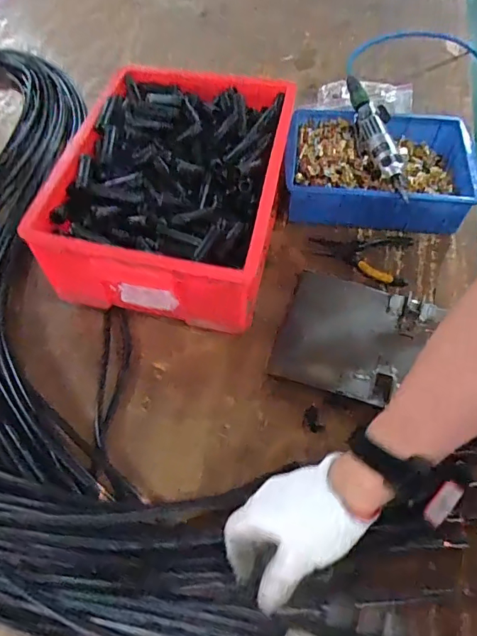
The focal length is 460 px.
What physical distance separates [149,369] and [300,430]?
0.727ft

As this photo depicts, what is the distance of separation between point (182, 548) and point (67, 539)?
125 millimetres

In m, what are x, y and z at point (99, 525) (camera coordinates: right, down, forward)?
(-0.151, 0.225, 0.498)

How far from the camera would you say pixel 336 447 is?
0.569m

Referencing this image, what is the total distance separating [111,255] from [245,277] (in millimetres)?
162

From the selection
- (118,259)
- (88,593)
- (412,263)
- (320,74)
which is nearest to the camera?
(88,593)

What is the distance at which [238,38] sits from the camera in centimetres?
110.9

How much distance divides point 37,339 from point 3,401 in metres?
0.099

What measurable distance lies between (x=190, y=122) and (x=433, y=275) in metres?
0.442

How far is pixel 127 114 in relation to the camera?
2.307 ft

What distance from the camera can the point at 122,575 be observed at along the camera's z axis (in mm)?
467

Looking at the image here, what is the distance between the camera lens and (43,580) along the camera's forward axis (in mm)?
476

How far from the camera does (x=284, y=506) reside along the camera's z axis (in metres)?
0.405

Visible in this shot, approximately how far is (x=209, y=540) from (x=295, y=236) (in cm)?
47.2

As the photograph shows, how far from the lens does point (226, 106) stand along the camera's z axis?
714 millimetres

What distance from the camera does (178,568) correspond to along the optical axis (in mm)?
469

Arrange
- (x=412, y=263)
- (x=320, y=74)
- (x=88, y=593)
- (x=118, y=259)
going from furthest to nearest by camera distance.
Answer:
(x=320, y=74)
(x=412, y=263)
(x=118, y=259)
(x=88, y=593)

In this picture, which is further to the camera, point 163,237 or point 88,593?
point 163,237

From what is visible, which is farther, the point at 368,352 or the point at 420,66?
the point at 420,66

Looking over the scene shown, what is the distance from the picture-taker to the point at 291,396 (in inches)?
23.66

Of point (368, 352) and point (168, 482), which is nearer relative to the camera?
point (168, 482)

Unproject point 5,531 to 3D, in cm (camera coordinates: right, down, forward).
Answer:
(-25.5, 23.3, 50.2)

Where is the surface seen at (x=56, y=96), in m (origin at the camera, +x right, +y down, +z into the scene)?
(-0.373, -0.452, 0.941)
